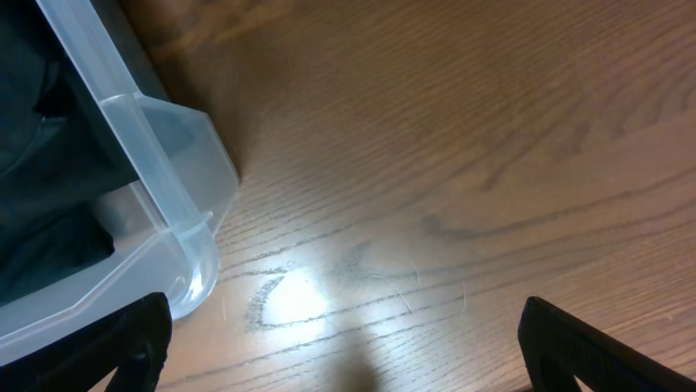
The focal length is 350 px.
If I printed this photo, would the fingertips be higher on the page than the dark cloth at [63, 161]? No.
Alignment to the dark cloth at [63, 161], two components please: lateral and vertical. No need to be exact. Left: 0.16 m, then up: 0.01 m.
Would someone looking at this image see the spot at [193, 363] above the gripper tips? No.
